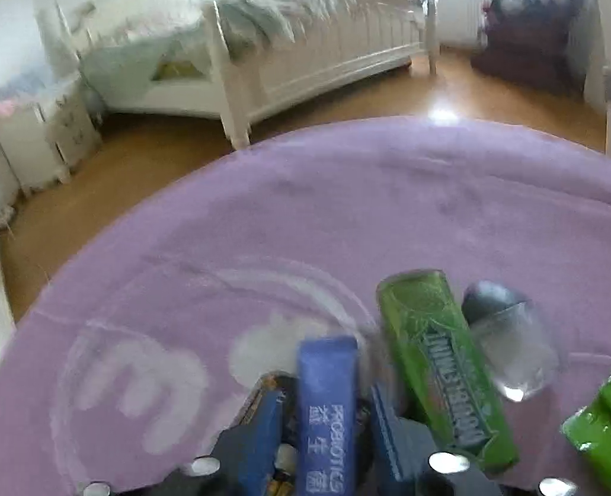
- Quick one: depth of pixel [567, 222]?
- 18.7 cm.
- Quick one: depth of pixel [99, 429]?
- 12.8 cm.
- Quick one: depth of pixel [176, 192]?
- 25.0 cm.
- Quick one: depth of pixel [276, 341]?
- 15.4 cm.
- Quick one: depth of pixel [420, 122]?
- 29.0 cm.
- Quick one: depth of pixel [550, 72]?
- 197.6 cm.
